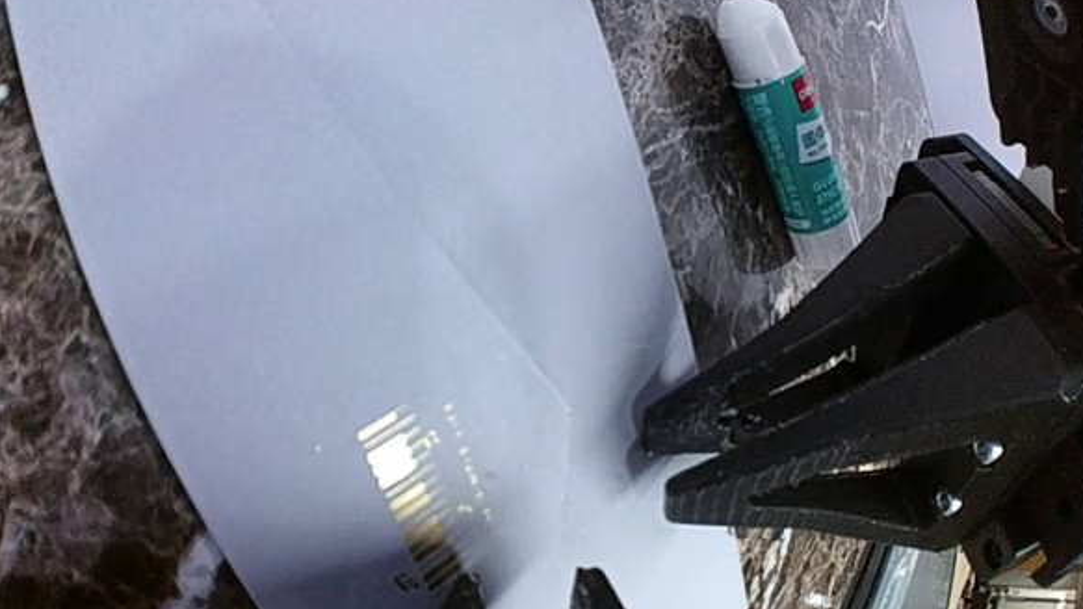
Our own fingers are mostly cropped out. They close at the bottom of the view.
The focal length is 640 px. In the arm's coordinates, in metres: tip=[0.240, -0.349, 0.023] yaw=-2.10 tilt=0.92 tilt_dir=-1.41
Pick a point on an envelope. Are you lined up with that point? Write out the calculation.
Envelope: pixel (322, 88)
Going straight down, the gripper lands at: (489, 581)
Offset right in the picture ≈ -0.031 m
Offset up in the picture ≈ 0.077 m
Picture right, in the arm's axes = (cos(yaw), sin(yaw)) = (cos(-2.10), sin(-2.10)) = (-0.505, -0.863)
Picture up, in the arm's axes = (-sin(yaw), cos(yaw)) = (0.863, -0.505)
Move = offset right × picture right + offset up × picture up = -0.031 × (-0.505, -0.863) + 0.077 × (0.863, -0.505) = (0.082, -0.012) m
New position = tip + move = (0.240, -0.349) + (0.082, -0.012) = (0.322, -0.361) m
Length of the move = √(0.082² + (-0.012)²) = 0.083 m
Lined up (within 0.02 m)? 0.083 ≥ 0.02, so no
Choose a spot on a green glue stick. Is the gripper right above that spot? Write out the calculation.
Green glue stick: pixel (773, 80)
Going straight down, the gripper lands at: (489, 581)
Offset right in the picture ≈ 0.093 m
Offset up in the picture ≈ 0.110 m
Picture right, in the arm's axes = (cos(yaw), sin(yaw)) = (cos(-2.10), sin(-2.10)) = (-0.505, -0.863)
Picture up, in the arm's axes = (-sin(yaw), cos(yaw)) = (0.863, -0.505)
Move = offset right × picture right + offset up × picture up = 0.093 × (-0.505, -0.863) + 0.110 × (0.863, -0.505) = (0.048, -0.136) m
New position = tip + move = (0.240, -0.349) + (0.048, -0.136) = (0.288, -0.485) m
Length of the move = √(0.048² + (-0.136)²) = 0.144 m
Lined up (within 0.02 m)? 0.144 ≥ 0.02, so no
